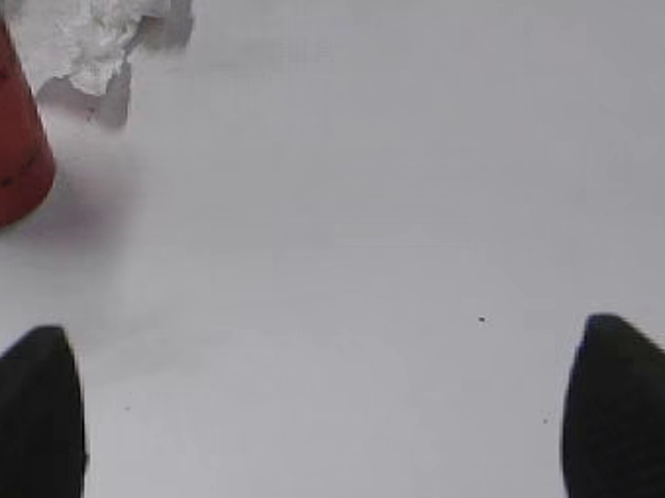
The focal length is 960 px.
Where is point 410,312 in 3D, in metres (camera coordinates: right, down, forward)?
(0.030, 0.024, 0.366)

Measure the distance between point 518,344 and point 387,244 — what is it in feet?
0.215

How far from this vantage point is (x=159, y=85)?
17.18 inches

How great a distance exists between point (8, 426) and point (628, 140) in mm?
363

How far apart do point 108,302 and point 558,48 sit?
0.237 m

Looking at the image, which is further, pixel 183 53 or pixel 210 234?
pixel 183 53

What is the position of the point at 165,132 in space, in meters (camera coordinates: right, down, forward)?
(-0.073, -0.051, 0.420)

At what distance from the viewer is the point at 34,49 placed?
440mm

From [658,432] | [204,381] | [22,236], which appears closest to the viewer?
[658,432]

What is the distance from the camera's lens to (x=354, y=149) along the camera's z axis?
0.414 m

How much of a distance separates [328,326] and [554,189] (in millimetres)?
115

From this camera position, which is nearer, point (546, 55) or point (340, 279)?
point (340, 279)

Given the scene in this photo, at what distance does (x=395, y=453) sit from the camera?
0.334 metres

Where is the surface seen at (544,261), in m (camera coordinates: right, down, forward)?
(0.084, 0.005, 0.380)

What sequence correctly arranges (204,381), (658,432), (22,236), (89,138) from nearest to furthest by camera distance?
1. (658,432)
2. (204,381)
3. (22,236)
4. (89,138)

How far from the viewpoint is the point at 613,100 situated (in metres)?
0.430

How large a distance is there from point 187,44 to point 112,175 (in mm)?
84

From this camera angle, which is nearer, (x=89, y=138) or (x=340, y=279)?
(x=340, y=279)

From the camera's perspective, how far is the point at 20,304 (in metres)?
0.369

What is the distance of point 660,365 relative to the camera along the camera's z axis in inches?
4.10

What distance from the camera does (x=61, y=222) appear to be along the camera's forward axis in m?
0.391

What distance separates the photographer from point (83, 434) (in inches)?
4.90

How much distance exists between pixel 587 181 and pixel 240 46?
0.564 ft
